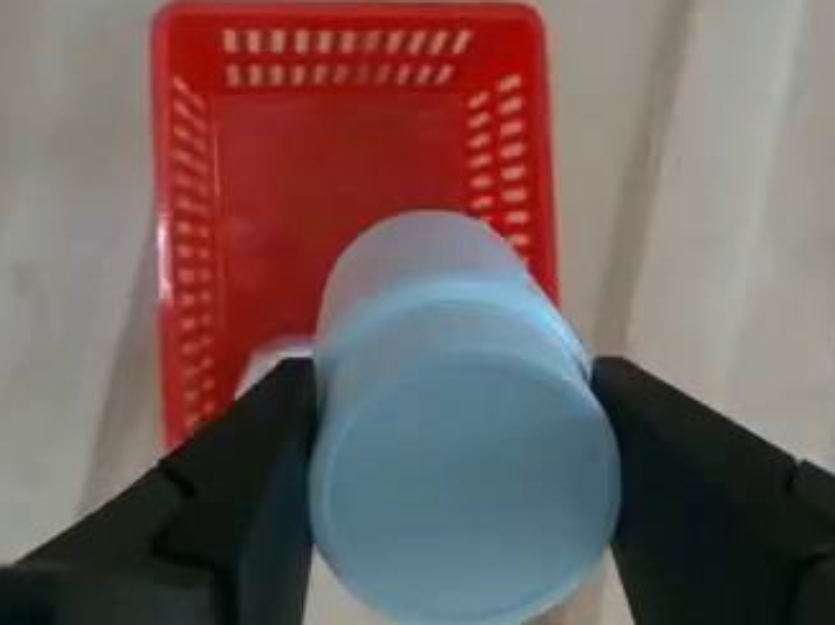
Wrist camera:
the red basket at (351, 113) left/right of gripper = left
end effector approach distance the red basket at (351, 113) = 19 centimetres
